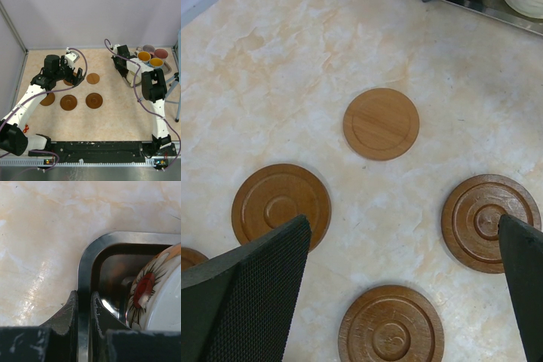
Q1. Quick one: is the tray @ (531,22) leftward of the tool tip? Answer yes or no.
A1. No

Q2. Quick check: fingertips to the tray @ (531,22), along the approach axis, how far, in cm?
A2. 34.2 cm more.

